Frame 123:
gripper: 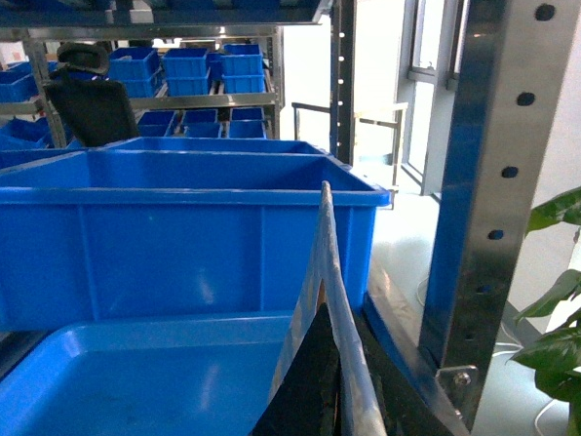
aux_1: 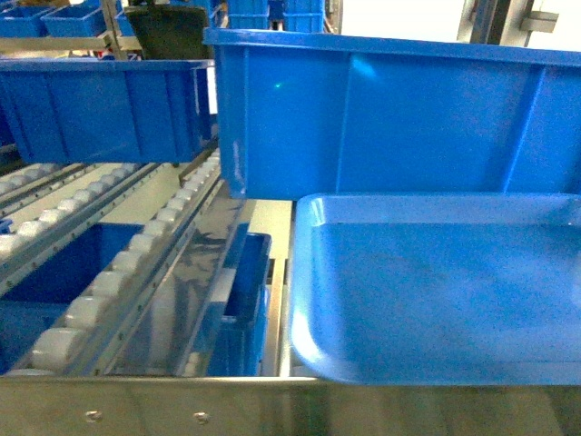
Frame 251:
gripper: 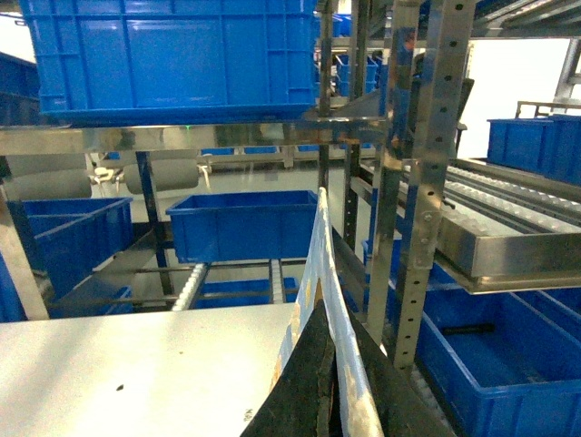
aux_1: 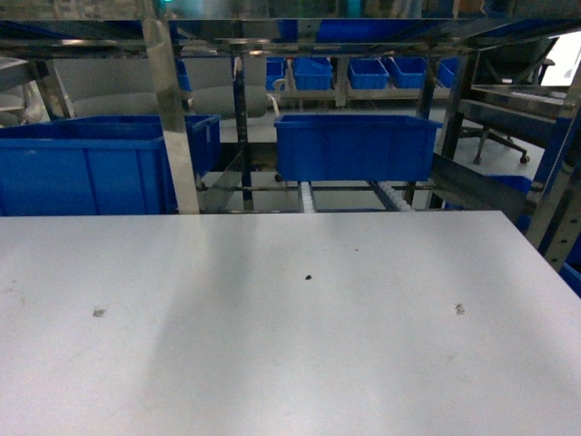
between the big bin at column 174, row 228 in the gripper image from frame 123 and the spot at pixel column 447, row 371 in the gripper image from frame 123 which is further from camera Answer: The big bin at column 174, row 228 in the gripper image from frame 123.
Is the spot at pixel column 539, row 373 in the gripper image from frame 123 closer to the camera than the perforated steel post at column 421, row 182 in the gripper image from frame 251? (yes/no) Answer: No.
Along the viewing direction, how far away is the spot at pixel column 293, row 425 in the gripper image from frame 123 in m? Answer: 0.060 metres.
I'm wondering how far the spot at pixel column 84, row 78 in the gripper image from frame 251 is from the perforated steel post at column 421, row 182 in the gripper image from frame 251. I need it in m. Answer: 0.562 metres.
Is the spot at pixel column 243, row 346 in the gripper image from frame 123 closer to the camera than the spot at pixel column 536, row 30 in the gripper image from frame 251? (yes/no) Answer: Yes.
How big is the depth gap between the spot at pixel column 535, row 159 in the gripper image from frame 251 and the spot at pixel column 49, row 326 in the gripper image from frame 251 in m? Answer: 0.493 metres.
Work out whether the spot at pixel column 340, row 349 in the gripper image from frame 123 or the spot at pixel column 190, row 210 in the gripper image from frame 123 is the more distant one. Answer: The spot at pixel column 190, row 210 in the gripper image from frame 123.
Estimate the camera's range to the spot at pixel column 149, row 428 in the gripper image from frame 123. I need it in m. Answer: 0.334 metres.
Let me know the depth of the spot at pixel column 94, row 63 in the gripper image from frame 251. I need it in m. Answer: 0.510 metres.
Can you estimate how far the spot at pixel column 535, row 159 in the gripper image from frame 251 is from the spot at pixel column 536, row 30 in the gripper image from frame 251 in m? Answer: 0.458 metres.
